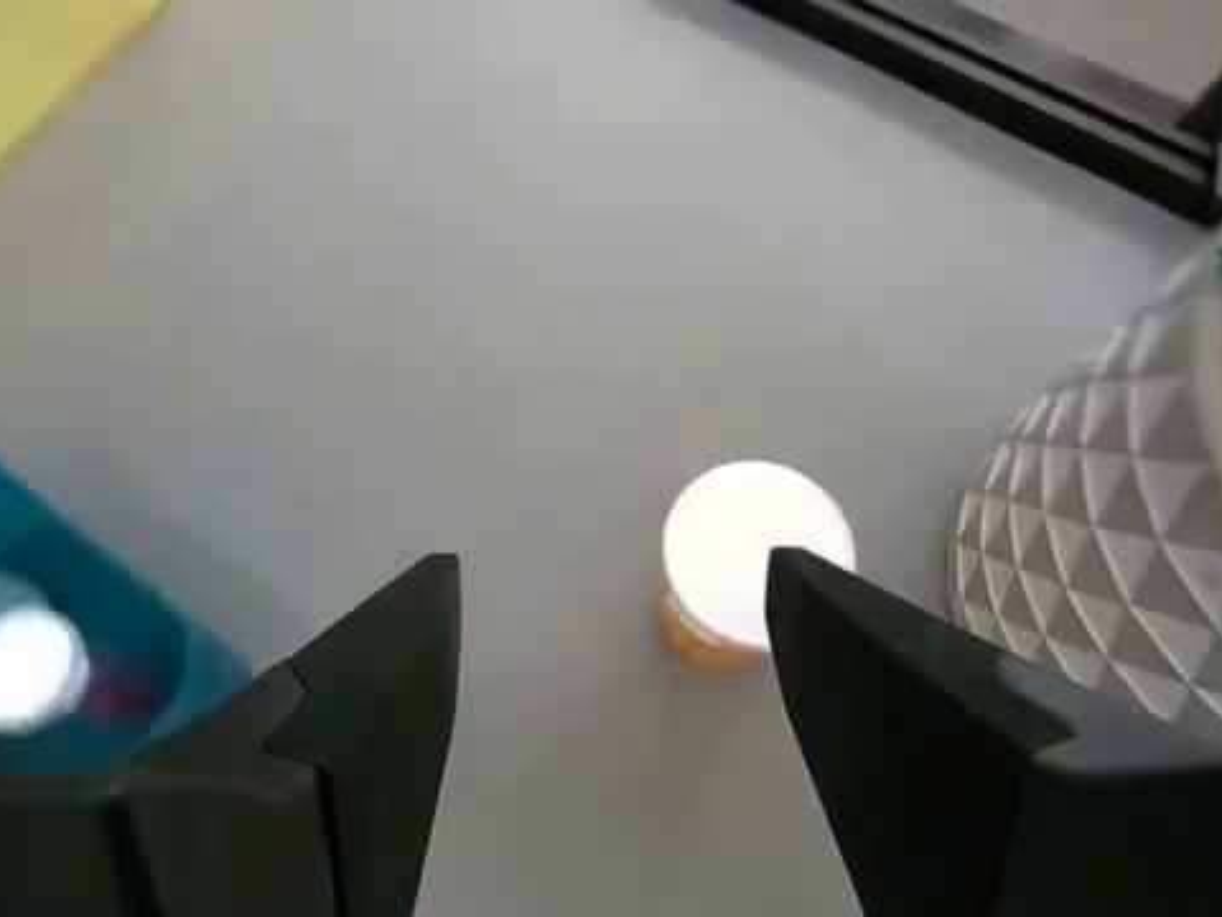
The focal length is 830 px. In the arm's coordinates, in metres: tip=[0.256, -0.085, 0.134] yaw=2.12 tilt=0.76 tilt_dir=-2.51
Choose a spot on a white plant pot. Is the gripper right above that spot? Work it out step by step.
White plant pot: at (1131, 574)
Spot straight below the gripper: (625, 707)
Offset right in the picture ≈ 0.095 m
Offset up in the picture ≈ 0.014 m
Picture right, in the arm's axes = (cos(yaw), sin(yaw)) = (cos(2.12), sin(2.12)) = (-0.522, 0.853)
Picture up, in the arm's axes = (-sin(yaw), cos(yaw)) = (-0.853, -0.522)
Move = offset right × picture right + offset up × picture up = 0.095 × (-0.522, 0.853) + 0.014 × (-0.853, -0.522) = (-0.062, 0.074) m
Target = tip + move = (0.256, -0.085) + (-0.062, 0.074) = (0.194, -0.011) m
Distance to move = √((-0.062)² + 0.074²) = 0.097 m
Lined up (within 0.02 m)? 0.097 ≥ 0.02, so no
